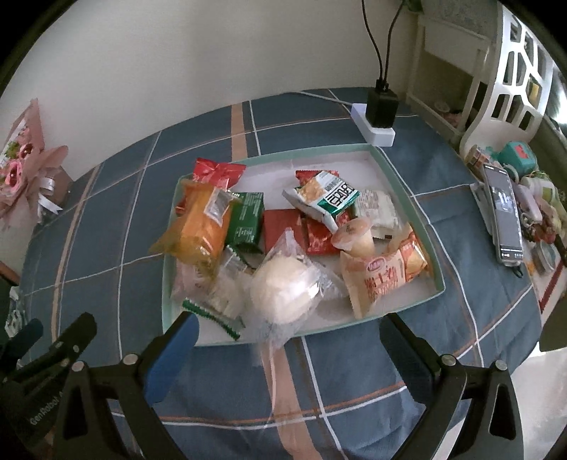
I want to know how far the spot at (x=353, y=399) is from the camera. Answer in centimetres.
Around 16.5 cm.

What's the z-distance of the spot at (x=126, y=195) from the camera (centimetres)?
Around 32.7 cm.

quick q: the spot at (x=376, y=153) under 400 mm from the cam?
Yes.

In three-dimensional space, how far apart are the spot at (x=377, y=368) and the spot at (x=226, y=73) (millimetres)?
Around 598 mm.

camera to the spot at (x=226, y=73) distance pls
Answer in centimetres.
Around 36.6 cm.

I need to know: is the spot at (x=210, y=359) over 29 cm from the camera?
No.

